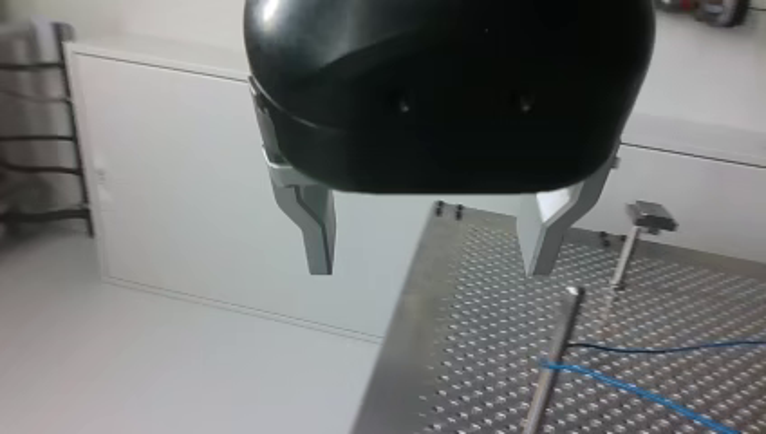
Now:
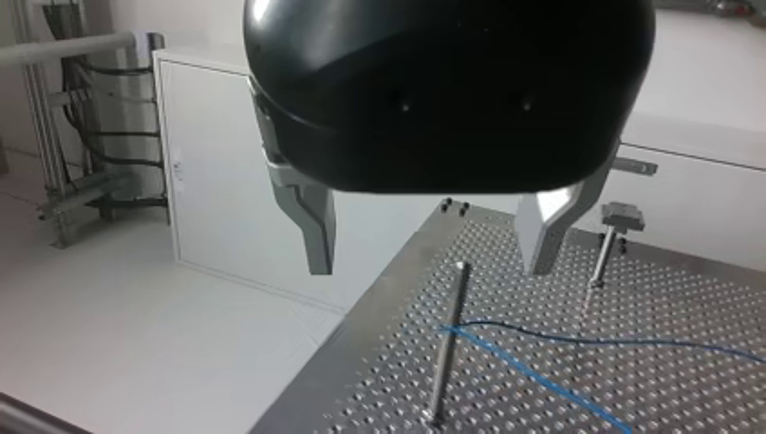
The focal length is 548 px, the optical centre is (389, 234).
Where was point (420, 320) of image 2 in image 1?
[463, 344]
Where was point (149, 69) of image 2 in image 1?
[57, 64]
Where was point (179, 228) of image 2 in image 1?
[106, 241]
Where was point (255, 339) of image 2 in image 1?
[206, 359]
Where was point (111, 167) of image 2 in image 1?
[15, 176]
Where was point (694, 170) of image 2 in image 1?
[656, 161]
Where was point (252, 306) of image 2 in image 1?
[196, 323]
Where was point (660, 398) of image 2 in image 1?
[727, 408]
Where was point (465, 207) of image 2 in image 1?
[459, 209]
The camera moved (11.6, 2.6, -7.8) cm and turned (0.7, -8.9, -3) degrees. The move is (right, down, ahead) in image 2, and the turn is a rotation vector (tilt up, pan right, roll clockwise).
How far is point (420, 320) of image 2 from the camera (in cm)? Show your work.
In image 1: (463, 344)
Lens distortion: small
With the camera's turn undone = (463, 344) rotated by (-0.7, 8.9, 3) degrees = (546, 361)
Disparity in x = 546 − 420 = 126 px
Pixels from centre = 546 − 389 = 157 px
Depth = (focal length × move right − pixels from centre × move ahead) / disparity = (548 × 11.6 − 157 × (-7.8)) / 126 = (6356.8 − (-1224.6)) / 126 = 7581.4 / 126 = 60.2 cm
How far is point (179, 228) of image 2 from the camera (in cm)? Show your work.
In image 1: (106, 241)
Lens distortion: small
With the camera's turn undone = (106, 241) rotated by (-0.7, 8.9, 3) degrees = (206, 235)
Disparity in x = 206 − 179 = 27 px
Pixels from centre = 206 − 389 = -183 px
Depth = (focal length × move right − pixels from centre × move ahead) / disparity = (548 × 11.6 − (-183) × (-7.8)) / 27 = (6356.8 − 1427.4) / 27 = 4929.4 / 27 = 182.6 cm
